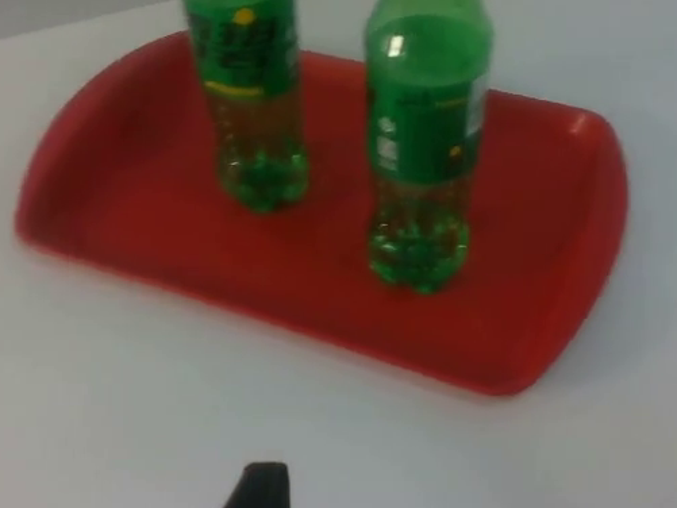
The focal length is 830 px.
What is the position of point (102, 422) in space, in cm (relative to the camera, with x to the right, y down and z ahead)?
(-13.0, 9.3, 45.0)

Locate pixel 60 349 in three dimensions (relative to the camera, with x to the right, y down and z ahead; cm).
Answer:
(-16.4, 5.6, 48.4)

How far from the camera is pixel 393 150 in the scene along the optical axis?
43.0cm

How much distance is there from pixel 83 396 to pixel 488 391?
22.5 centimetres

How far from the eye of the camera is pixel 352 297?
1.655 feet

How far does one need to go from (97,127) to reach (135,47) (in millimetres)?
127

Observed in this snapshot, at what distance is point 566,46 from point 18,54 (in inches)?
17.58

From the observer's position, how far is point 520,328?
19.18 inches

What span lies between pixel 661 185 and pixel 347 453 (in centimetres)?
29.3

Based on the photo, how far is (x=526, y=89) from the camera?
64.5 cm

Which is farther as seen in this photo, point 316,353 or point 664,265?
point 664,265

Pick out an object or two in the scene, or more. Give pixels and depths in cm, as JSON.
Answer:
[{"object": "tray", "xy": [118, 208], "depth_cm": 56.1}]

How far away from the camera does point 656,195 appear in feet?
1.85

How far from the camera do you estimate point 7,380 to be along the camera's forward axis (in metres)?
0.47

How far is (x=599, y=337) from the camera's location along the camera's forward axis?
1.596ft

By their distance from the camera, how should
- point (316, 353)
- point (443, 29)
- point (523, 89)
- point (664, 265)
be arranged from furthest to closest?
point (523, 89) → point (664, 265) → point (316, 353) → point (443, 29)

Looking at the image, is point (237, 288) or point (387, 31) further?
point (237, 288)

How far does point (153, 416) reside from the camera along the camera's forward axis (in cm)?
45.2
